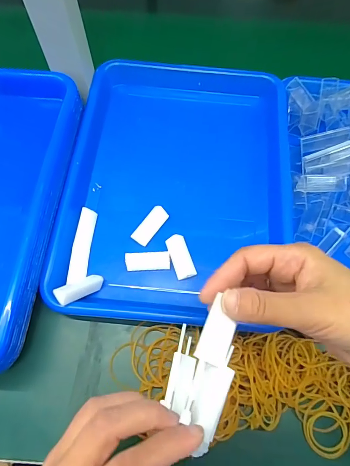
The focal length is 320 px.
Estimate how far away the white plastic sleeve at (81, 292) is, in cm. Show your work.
Edges: (55, 299), (103, 279)
True size: about 5.1 cm
Size in the image = sqrt((103 - 55)^2 + (299 - 279)^2) = 52 px
Depth = focal length * true size / size in the image = 320 * 5.1 / 52 = 31.4 cm
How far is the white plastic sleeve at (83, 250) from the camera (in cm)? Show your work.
Edges: (86, 207), (72, 283)
True size: about 8.3 cm
Size in the image = sqrt((86 - 72)^2 + (283 - 207)^2) = 77 px
Depth = focal length * true size / size in the image = 320 * 8.3 / 77 = 34.5 cm
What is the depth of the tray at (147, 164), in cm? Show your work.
Edges: (165, 64), (165, 322)
True size: about 30.8 cm
Size in the image = 322 - 64 = 258 px
Depth = focal length * true size / size in the image = 320 * 30.8 / 258 = 38.2 cm
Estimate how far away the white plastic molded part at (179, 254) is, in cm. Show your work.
Edges: (172, 235), (188, 278)
True size: about 4.9 cm
Size in the image = sqrt((188 - 172)^2 + (278 - 235)^2) = 46 px
Depth = focal length * true size / size in the image = 320 * 4.9 / 46 = 34.1 cm
